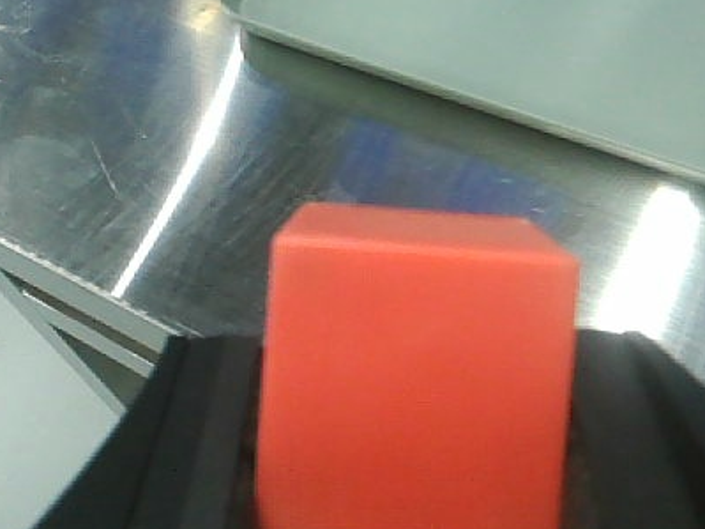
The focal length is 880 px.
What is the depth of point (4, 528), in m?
1.018
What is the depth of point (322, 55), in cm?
39.9
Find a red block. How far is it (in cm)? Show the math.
Location: (421, 338)
Opposite edges: (263, 370), (569, 391)
Span in pixels = sqrt((569 - 263)**2 + (391 - 370)**2) = 307 px
True span ~ 3.3 cm
Distance from the camera = focal length * true span / span in pixels = 880 * 3.3 / 307 = 9.5 cm
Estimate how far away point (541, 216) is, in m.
0.337
